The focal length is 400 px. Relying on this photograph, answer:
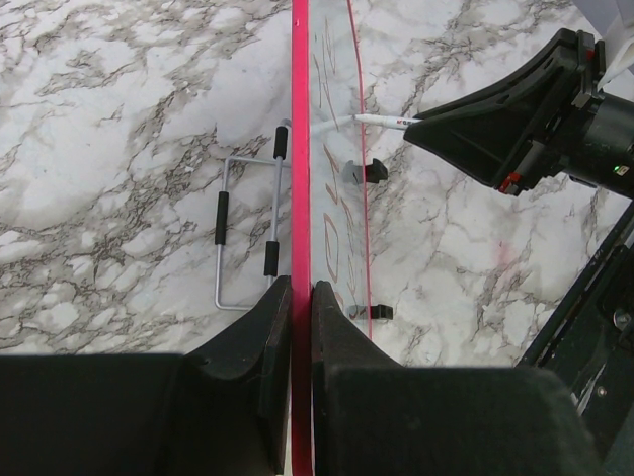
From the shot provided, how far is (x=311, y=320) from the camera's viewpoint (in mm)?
101

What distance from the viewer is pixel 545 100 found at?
0.25 m

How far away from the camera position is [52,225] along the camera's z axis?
349 mm

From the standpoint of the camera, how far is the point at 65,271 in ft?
1.13

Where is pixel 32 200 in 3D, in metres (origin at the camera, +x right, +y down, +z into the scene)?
(-0.252, -0.034, 0.349)

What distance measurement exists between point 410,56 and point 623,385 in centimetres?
49.1

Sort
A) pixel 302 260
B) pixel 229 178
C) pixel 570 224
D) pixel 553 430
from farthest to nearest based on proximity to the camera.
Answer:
pixel 570 224, pixel 229 178, pixel 302 260, pixel 553 430

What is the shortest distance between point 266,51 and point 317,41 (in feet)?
0.99

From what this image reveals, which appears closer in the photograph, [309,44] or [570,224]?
[309,44]

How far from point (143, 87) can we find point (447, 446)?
0.45m

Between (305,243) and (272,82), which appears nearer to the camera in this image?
(305,243)

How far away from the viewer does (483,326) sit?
1.476ft

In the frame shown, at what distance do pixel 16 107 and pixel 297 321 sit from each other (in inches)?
15.79

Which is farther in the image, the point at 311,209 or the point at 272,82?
the point at 272,82

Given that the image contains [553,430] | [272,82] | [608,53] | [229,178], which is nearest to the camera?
[553,430]

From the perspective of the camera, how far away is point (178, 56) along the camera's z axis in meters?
0.42

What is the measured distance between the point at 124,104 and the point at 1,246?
0.17 m

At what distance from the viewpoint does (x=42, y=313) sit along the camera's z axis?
1.089ft

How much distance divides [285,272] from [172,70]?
0.789ft

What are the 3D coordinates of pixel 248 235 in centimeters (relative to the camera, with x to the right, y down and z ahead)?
(-6.8, -0.3, 39.6)

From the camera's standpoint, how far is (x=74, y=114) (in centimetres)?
37.4

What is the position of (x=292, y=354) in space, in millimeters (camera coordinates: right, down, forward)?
(-5, 24, 81)

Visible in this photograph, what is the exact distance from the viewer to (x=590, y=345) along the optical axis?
0.49m
